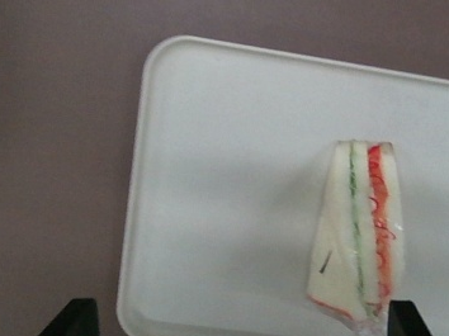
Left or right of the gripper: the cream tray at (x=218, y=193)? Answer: left
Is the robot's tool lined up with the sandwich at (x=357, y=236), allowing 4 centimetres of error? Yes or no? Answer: No
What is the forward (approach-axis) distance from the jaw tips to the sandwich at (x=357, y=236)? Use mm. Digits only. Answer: 242
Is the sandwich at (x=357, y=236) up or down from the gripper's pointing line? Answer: down
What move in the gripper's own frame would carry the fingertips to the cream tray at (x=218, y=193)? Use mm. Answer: 41 to the left, 26 down, 247 forward
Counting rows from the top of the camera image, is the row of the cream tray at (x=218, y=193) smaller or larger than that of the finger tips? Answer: Smaller
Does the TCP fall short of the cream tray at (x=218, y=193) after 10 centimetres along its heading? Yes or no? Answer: Yes
